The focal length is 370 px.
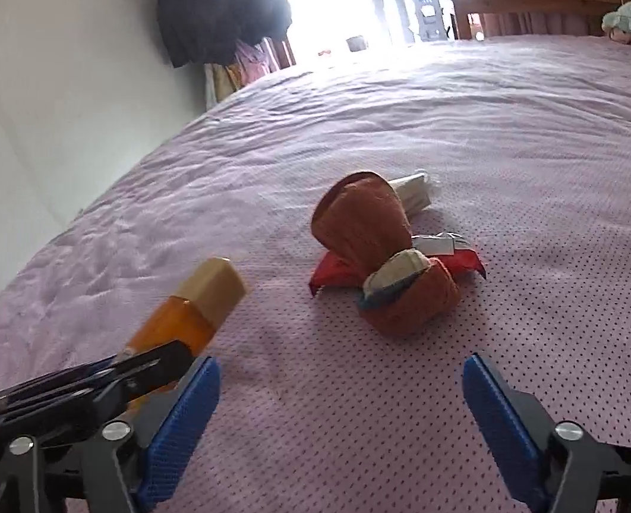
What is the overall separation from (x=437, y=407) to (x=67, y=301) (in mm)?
394

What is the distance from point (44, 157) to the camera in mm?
1162

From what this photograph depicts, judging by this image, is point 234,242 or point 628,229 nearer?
point 628,229

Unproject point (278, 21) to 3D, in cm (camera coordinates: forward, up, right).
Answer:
(196.3, 148.6, -25.3)

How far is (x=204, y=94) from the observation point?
7.084 feet

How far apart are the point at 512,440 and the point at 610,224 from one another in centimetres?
23.3

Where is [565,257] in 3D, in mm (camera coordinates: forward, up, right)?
(201, 0, 166)

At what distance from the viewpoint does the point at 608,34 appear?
818 millimetres

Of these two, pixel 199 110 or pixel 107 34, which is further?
pixel 199 110

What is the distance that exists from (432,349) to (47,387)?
21.7cm

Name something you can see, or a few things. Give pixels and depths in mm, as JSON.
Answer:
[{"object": "white crumpled wrapper", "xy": [415, 189], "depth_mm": 269}, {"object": "pink dotted bedspread", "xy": [519, 148], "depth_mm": 337}, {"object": "wooden desk", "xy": [524, 5], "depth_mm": 1330}, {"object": "red wrapper", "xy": [334, 273], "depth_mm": 230}]

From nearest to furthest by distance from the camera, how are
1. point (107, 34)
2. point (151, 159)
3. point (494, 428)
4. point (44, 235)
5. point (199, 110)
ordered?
point (494, 428)
point (151, 159)
point (44, 235)
point (107, 34)
point (199, 110)

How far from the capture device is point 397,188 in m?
0.265

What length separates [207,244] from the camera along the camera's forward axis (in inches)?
13.34

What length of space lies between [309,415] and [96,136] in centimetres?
174.9

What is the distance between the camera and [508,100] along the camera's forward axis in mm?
464

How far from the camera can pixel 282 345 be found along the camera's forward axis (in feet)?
0.707

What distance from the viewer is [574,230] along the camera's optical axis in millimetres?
216
